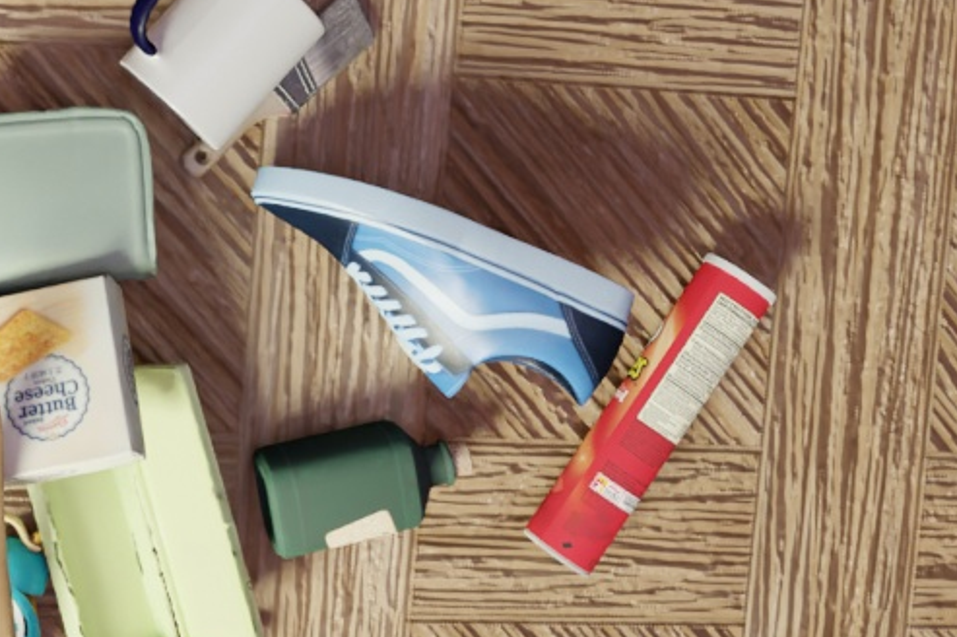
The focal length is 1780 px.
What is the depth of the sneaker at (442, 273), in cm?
106.7
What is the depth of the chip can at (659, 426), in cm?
114.1
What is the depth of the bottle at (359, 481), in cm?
110.3
